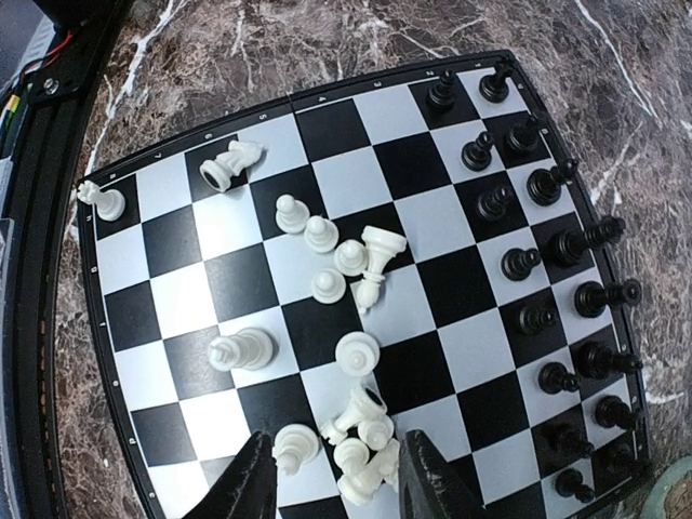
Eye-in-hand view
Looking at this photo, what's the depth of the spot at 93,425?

6.9 inches.

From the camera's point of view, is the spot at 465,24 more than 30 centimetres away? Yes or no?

No.

